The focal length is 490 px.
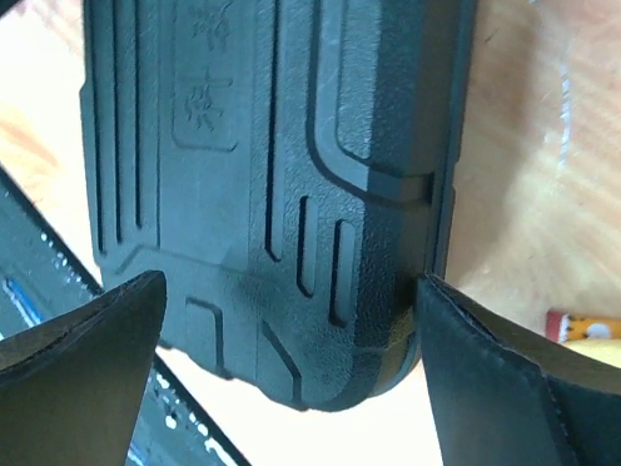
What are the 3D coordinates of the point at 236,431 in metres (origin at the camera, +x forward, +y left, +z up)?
(0.274, 0.042, -0.111)

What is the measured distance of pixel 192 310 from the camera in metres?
0.176

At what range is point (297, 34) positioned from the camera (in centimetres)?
13.2

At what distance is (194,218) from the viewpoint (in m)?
0.166

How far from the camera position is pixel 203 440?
11.49 inches

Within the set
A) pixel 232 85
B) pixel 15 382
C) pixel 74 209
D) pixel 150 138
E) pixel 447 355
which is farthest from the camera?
pixel 74 209

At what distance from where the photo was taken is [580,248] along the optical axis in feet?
0.545

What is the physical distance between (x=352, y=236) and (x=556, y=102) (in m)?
0.089

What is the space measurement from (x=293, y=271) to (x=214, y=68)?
0.068 metres

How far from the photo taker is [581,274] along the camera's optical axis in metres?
0.168

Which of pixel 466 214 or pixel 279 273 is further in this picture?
pixel 466 214

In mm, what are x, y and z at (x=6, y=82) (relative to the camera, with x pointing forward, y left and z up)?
(336, 214, 106)

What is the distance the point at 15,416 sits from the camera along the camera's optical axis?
0.074 metres

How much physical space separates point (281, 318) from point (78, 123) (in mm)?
226

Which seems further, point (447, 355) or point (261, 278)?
point (261, 278)

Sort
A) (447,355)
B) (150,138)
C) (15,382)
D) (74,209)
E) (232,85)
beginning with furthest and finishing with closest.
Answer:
(74,209) > (150,138) > (232,85) > (447,355) > (15,382)

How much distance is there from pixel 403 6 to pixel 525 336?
0.081 m

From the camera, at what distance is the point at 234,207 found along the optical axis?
155mm

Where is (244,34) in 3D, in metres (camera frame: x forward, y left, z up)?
(0.142, 0.019, 0.059)

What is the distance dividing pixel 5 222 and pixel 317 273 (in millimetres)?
325

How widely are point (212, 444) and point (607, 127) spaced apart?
10.15 inches

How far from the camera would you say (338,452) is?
0.782ft

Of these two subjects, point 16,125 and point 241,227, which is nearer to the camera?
point 241,227
